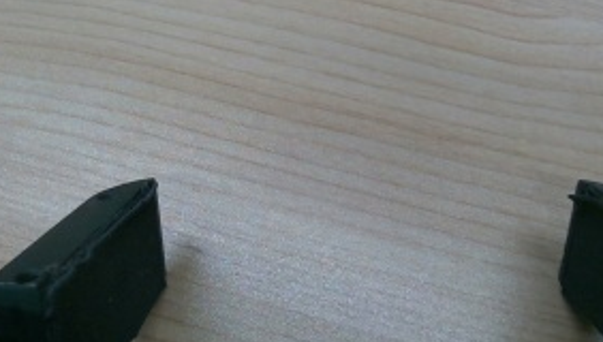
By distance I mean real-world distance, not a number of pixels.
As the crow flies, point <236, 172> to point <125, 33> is 6 cm.
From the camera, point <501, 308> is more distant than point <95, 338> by 3 cm.
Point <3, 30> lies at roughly 14 cm from the camera.
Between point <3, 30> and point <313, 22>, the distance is 9 cm.
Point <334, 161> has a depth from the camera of 11 cm.
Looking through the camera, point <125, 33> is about 14 cm away.
